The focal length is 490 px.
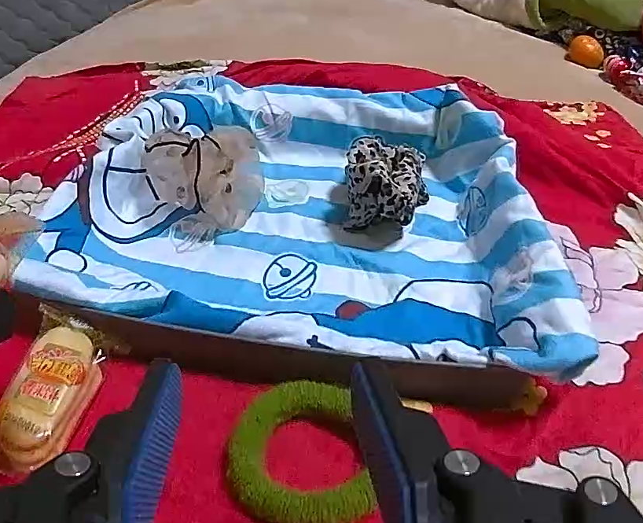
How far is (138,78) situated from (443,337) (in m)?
0.497

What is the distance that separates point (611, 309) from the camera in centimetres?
28.3

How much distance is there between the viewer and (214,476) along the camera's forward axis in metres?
0.205

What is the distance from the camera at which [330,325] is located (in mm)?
274

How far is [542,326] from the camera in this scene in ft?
0.724

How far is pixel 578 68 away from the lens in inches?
26.56

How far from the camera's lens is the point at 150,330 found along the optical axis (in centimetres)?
24.1

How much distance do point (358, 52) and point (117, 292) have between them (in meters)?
0.519

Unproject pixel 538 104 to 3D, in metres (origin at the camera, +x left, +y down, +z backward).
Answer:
(-0.254, -0.177, -0.498)

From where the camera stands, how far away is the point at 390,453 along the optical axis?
80mm

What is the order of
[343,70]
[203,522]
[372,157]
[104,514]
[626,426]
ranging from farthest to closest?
[343,70] → [372,157] → [626,426] → [203,522] → [104,514]

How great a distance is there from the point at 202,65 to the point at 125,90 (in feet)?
0.339

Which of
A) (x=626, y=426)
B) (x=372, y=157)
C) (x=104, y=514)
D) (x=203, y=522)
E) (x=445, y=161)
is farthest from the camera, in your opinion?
(x=445, y=161)

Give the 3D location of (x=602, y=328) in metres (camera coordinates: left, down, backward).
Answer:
(-0.182, 0.044, -0.271)

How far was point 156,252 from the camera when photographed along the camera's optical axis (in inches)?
12.75

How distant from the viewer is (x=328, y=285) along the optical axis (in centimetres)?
30.5

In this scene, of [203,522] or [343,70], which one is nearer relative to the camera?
[203,522]

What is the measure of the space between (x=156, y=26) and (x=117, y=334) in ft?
2.331

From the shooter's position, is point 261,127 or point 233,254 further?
point 261,127

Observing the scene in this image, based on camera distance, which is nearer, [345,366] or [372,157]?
[345,366]

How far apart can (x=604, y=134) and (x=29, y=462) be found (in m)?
0.564

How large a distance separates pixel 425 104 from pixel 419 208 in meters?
0.096

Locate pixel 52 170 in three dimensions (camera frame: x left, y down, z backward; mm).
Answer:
(240, -81, -379)
